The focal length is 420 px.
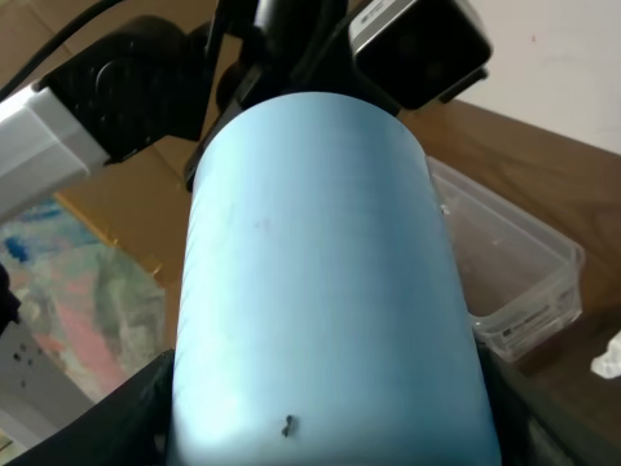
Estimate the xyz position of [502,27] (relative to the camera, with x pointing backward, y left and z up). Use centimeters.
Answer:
(-64.4, -29.9, 32.0)

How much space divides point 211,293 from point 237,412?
0.078ft

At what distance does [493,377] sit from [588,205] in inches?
22.99

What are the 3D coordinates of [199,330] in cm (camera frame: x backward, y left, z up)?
(-7.9, 2.1, -1.8)

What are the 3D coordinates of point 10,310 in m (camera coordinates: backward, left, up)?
(-0.361, 0.257, -0.066)

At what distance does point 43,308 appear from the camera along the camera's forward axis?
1013 millimetres

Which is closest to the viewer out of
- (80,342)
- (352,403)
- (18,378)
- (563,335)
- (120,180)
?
(352,403)

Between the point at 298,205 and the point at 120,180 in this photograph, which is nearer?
the point at 298,205

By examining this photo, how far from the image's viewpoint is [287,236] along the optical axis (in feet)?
0.26

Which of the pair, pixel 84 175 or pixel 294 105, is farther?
pixel 84 175

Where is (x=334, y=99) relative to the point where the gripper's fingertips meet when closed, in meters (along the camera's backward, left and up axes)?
(-0.007, -0.005, 0.067)

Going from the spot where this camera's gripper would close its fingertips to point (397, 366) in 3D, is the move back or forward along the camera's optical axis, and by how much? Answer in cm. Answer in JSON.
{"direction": "back", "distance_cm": 2.7}

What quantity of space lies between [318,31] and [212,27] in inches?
2.17

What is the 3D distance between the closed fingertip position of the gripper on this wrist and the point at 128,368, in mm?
1179

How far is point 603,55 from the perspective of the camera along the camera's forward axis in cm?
50.8

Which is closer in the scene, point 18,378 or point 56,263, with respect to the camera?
point 18,378

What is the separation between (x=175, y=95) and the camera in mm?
219

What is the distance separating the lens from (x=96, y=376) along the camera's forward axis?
1.11 m

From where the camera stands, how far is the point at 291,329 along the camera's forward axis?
0.07 m

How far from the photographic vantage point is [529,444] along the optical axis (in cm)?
6.3

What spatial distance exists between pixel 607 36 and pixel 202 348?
61.0cm

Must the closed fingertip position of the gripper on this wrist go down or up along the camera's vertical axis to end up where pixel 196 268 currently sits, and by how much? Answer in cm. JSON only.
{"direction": "up", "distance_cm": 2.7}

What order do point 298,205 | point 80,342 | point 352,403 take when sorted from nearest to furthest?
point 352,403 → point 298,205 → point 80,342

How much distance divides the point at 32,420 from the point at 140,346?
0.78 m

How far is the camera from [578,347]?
1.414ft

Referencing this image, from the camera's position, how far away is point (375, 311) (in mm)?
73

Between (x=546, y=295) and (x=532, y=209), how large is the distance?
0.752ft
